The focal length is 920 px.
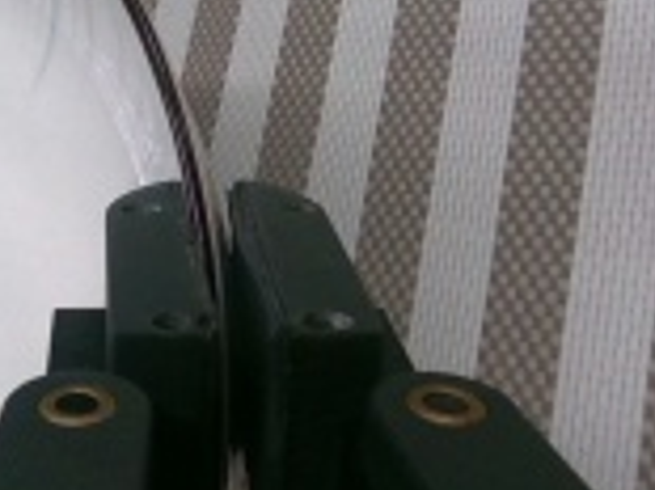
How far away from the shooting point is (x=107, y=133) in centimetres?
12.1

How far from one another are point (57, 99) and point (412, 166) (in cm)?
5.9

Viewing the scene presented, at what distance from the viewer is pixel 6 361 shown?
12.7 cm

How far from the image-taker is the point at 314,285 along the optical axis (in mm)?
82

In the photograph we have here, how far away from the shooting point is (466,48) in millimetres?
156

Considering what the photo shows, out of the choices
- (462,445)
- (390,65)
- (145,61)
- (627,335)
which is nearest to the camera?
(462,445)

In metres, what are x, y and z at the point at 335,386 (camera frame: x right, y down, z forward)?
(0.000, 0.011, 0.076)

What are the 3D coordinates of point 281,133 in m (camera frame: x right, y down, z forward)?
(-0.009, -0.021, 0.170)

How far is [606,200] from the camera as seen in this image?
140mm

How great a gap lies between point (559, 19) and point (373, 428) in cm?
9.5

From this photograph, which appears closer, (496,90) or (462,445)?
(462,445)

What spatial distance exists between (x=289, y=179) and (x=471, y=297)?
4.0 cm

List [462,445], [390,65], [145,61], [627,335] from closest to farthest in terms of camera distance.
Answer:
[462,445], [145,61], [627,335], [390,65]

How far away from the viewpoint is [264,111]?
0.567ft

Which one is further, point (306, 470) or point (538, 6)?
point (538, 6)

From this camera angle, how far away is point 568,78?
0.481 ft

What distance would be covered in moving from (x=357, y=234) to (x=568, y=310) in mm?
36

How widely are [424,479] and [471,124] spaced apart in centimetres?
9.4

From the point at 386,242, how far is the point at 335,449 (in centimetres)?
7.9

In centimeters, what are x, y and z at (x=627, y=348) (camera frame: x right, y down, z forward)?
(3.9, 1.4, 13.4)

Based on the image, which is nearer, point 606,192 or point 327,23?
point 606,192

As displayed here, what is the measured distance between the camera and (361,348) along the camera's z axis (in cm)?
7.6

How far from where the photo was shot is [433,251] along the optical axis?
15.1 centimetres
